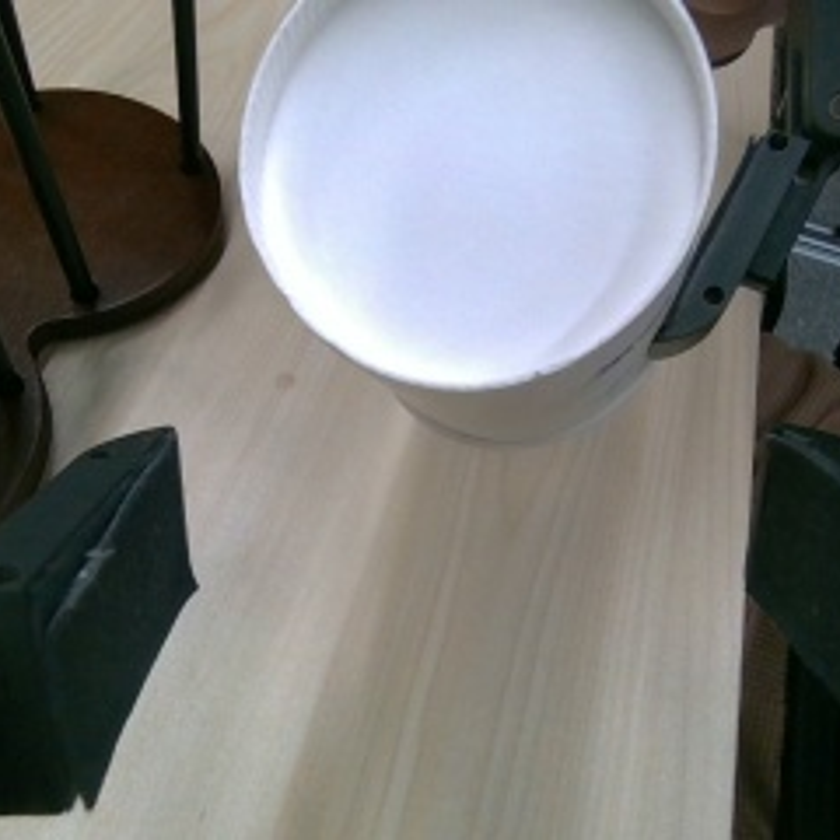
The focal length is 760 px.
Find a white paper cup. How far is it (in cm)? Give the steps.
Position in the image: (481, 131)
Opposite edges: (250, 220), (701, 220)
Size in the image = 701 - 250 = 451 px
Physical size: about 5.0 cm
Depth = focal length * physical size / size in the image = 760 * 5.0 / 451 = 8.4 cm
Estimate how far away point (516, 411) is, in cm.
9.8
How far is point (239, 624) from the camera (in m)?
0.197
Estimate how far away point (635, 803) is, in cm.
18.8
